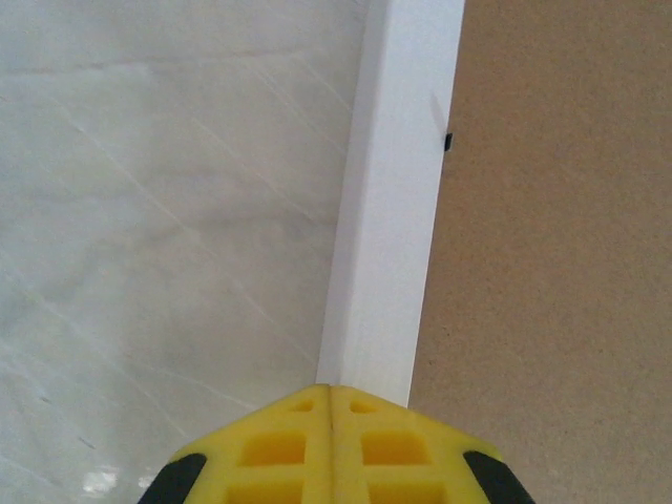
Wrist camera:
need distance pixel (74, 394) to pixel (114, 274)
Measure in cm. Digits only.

3.3

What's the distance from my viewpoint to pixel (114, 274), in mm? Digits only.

108

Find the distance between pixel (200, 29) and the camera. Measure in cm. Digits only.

10.9

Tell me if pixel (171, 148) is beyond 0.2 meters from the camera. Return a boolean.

False

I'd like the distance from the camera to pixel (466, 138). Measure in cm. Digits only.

12.7

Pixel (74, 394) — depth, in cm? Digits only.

10.7

